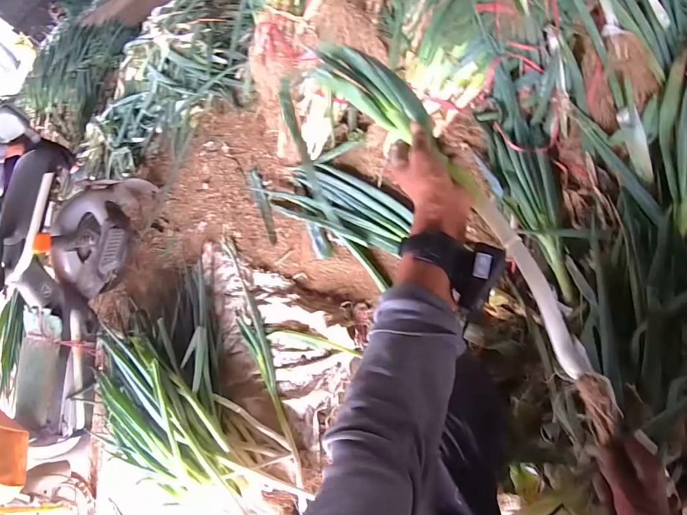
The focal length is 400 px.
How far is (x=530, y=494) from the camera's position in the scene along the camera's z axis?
1.720ft

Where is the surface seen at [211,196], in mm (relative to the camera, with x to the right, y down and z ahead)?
(-444, -216, 1310)

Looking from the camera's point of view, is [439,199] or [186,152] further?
[186,152]

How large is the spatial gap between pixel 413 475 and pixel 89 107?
2691 millimetres

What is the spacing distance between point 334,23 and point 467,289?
0.831m

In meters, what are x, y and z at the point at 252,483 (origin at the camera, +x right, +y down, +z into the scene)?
(-0.189, 0.482, 0.751)

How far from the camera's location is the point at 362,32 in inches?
35.66

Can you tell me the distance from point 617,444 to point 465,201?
0.310 m

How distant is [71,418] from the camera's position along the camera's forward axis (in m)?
0.950

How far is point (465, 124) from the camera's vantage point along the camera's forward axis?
987 mm

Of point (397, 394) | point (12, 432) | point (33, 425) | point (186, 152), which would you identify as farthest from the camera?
point (186, 152)

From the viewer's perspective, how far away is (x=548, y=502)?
49.1 centimetres

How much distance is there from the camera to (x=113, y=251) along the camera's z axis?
1.152m

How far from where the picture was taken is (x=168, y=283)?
123.1 cm

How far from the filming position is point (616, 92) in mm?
657

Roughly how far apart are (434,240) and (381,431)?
0.633 ft

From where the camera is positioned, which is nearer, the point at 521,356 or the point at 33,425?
the point at 521,356

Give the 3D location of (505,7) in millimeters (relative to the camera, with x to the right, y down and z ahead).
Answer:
(387, -591, 750)

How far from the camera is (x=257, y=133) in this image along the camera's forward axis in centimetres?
134.9

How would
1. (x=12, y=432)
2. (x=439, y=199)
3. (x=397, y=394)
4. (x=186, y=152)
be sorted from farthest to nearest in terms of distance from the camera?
(x=186, y=152)
(x=12, y=432)
(x=439, y=199)
(x=397, y=394)

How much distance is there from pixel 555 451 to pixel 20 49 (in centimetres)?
1015.9

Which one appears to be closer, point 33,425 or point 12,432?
point 12,432

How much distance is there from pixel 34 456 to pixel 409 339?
113.2 centimetres
